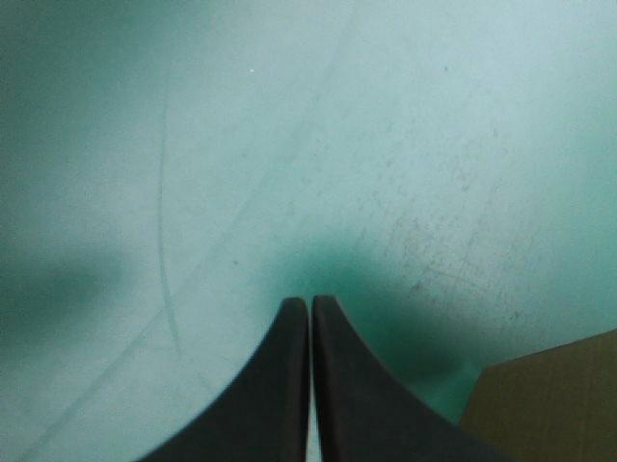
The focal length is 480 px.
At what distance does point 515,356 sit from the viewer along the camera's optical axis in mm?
353

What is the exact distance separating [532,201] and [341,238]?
193 millimetres

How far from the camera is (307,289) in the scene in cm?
24.7

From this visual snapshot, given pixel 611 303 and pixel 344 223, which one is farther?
pixel 611 303

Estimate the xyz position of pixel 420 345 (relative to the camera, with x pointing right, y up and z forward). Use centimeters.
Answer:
(7.2, -8.5, 29.5)

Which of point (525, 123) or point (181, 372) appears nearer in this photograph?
point (181, 372)

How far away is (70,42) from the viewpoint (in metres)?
0.19

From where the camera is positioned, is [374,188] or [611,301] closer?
[374,188]

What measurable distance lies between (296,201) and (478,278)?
0.525 ft

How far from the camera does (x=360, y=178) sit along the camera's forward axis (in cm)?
27.0

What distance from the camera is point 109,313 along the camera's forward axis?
0.19 metres

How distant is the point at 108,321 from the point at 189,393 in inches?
1.92

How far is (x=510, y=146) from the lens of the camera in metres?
0.36

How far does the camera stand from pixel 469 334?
0.32 meters

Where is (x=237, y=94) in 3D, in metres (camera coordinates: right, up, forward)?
(-0.032, 0.054, 0.226)

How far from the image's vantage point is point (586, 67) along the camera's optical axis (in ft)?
1.41

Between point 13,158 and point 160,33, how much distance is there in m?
0.08
